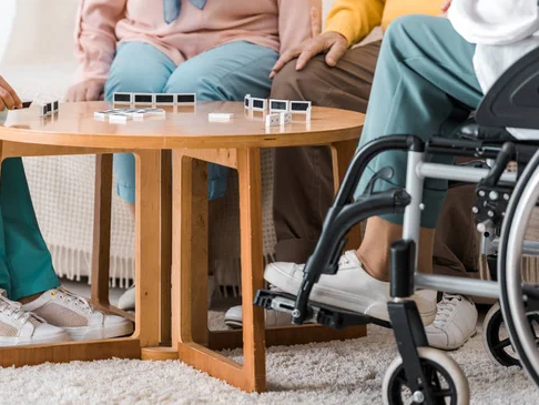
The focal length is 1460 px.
max dimension of the white shoe near (348, 289) ... 29 centimetres
width of the white shoe near (348, 289) in scene ... 9 centimetres
the round wooden table near (154, 225) to the wooden table top near (168, 128) dist ... 29 centimetres
distance between the white shoe near (348, 289) and the gray sneaker near (6, 325) ... 67 centimetres
